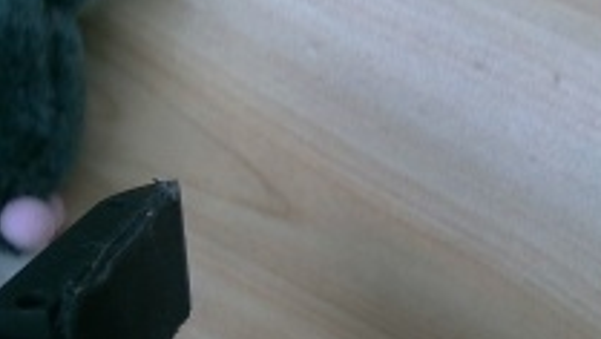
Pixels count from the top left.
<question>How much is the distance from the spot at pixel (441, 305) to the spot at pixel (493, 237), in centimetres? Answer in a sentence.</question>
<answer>The spot at pixel (441, 305) and the spot at pixel (493, 237) are 2.1cm apart.</answer>
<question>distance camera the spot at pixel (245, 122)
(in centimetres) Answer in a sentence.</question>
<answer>From where the picture was taken, the spot at pixel (245, 122) is about 15.6cm away.</answer>
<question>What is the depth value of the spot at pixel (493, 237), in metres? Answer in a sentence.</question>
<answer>The camera is separated from the spot at pixel (493, 237) by 0.146m.</answer>
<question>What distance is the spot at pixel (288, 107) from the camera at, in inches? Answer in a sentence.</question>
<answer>The distance from the camera to the spot at pixel (288, 107) is 6.1in.</answer>
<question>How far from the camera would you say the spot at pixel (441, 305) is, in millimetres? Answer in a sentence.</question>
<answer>Seen from the camera, the spot at pixel (441, 305) lies at a depth of 144mm.</answer>
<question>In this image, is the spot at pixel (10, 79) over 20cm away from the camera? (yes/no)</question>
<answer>no</answer>
